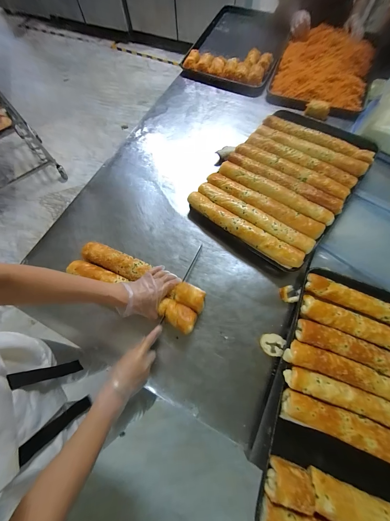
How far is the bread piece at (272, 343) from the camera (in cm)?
52.9
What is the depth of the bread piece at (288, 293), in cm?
57.3
